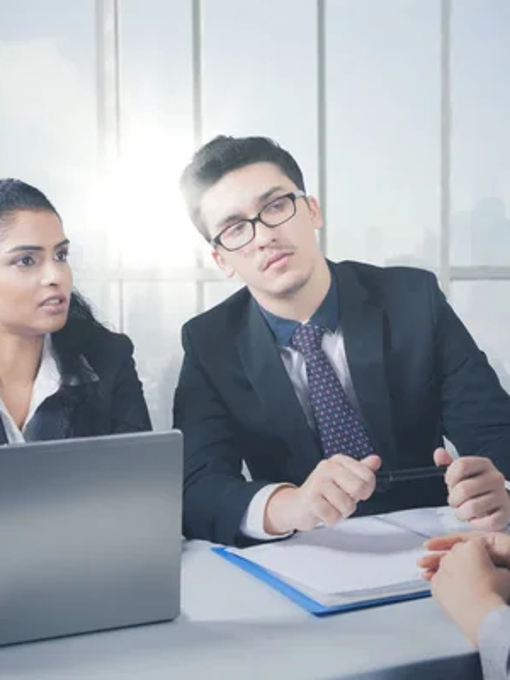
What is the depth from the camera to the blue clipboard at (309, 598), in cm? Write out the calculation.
Edge pixels: (213, 551), (430, 594)
Real span parallel to the image plane ≈ 30.7 cm
Span in pixels = √((430 - 213)² + (594 - 551)²) = 221 px
Focal length ≈ 840 px
Depth = focal length · real span / span in pixels = 840 · 30.7 / 221 = 116.7 cm
